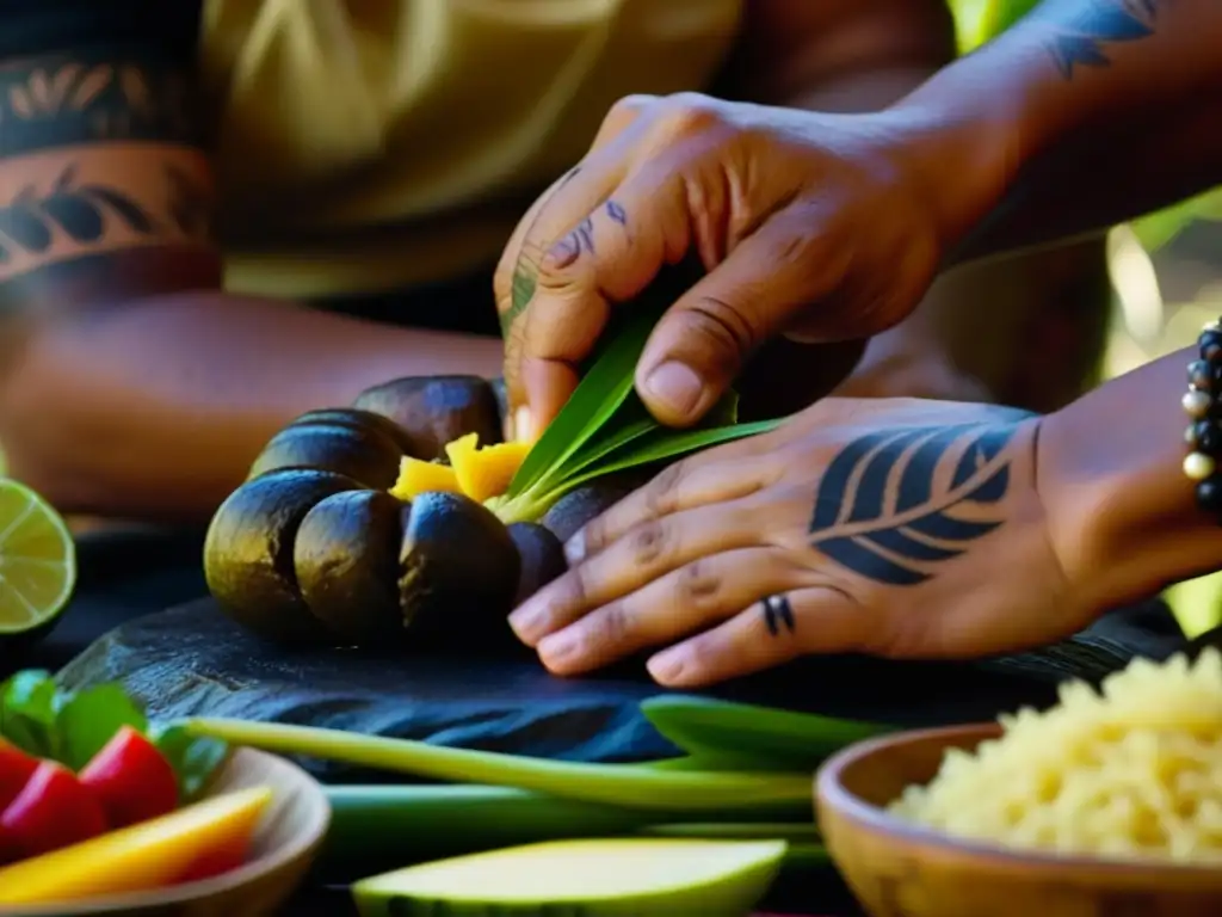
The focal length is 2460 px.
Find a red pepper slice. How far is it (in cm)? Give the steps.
Pixel: (131, 779)
Edges: (104, 746), (160, 814)
Apparent size = √((160 - 104)² + (814 - 746)²) = 88 px
Physical size ≈ 2.5 cm
Depth = focal length × physical size / apparent size = 2460 × 2.5 / 88 = 69.9 cm
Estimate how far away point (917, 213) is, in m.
1.023
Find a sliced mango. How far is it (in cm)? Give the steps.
Pixel: (486, 465)
Edges: (450, 465), (520, 465)
Apparent size = 520 - 450 = 70 px
Physical size ≈ 2.7 cm
Depth = focal length × physical size / apparent size = 2460 × 2.7 / 70 = 94.9 cm
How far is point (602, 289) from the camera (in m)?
0.951
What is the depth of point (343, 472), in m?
0.917
